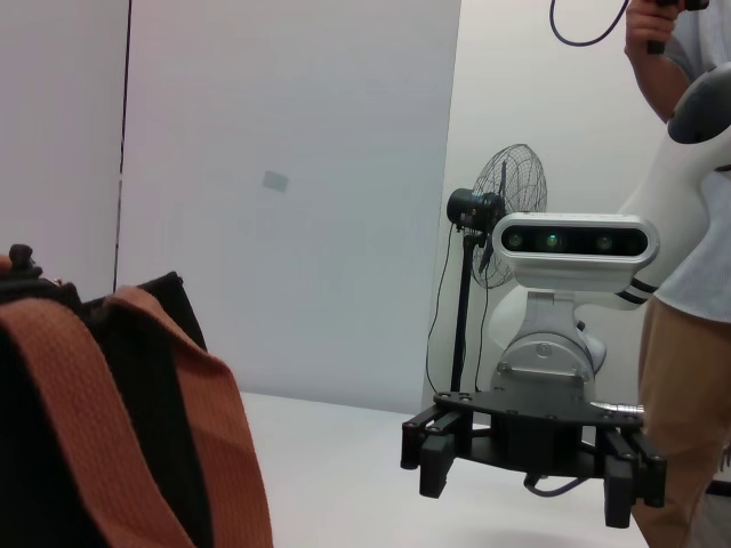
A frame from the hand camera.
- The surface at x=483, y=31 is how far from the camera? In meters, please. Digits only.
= 2.114
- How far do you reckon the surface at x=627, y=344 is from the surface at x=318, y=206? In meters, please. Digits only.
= 1.593
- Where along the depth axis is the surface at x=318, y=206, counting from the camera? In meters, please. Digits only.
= 0.854
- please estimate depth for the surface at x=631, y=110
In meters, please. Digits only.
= 2.082
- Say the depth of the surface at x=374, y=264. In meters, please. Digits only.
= 0.849
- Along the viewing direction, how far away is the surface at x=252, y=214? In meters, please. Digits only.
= 0.868
